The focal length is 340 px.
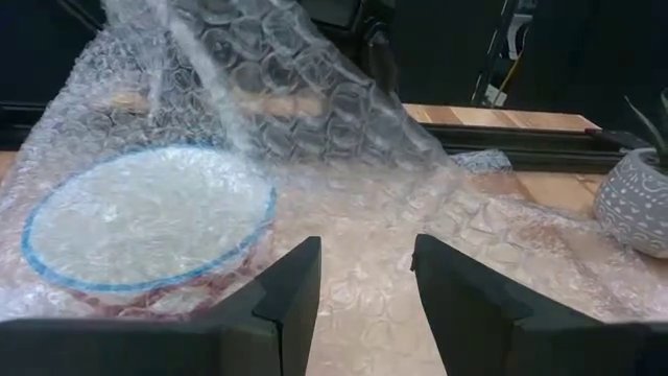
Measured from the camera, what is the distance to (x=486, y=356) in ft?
0.217

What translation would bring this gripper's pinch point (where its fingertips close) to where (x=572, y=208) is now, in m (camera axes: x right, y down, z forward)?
(0.238, -0.001, 0.249)

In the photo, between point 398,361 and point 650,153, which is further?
point 650,153

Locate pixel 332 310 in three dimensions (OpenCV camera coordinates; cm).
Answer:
(-0.3, 8.2, 23.6)

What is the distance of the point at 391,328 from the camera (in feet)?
0.759

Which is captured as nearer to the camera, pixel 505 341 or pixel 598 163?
pixel 505 341

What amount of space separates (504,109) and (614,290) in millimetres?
425

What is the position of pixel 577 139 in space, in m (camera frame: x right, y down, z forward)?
(0.359, -0.078, 0.507)

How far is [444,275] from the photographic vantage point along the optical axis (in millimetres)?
84

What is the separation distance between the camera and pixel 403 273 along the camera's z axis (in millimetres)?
271

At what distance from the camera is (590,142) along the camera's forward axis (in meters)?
0.510

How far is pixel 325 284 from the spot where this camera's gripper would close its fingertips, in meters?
0.154

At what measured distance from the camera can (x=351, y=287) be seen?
253 mm

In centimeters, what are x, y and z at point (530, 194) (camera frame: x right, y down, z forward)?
(21.3, 0.4, 37.5)

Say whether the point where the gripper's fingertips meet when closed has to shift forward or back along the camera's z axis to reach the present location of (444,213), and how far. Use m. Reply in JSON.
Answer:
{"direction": "forward", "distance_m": 0.226}

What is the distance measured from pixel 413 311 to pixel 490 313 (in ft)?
0.622

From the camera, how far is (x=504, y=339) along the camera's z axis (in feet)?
0.198

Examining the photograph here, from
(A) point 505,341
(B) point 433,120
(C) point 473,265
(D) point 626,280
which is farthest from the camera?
(B) point 433,120

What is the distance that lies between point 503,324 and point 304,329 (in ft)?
0.135

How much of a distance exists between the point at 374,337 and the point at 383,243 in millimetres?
88

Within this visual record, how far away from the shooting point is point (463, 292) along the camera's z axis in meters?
0.074

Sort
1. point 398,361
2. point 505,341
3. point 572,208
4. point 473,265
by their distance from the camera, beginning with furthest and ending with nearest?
point 572,208 > point 398,361 > point 473,265 > point 505,341

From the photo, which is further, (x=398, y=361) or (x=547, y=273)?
(x=547, y=273)

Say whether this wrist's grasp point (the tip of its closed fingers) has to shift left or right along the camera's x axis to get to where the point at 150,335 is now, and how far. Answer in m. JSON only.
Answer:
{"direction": "left", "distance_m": 0.030}

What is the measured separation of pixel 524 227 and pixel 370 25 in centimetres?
23.4

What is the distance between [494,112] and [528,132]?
11.0cm

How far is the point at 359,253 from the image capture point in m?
0.284
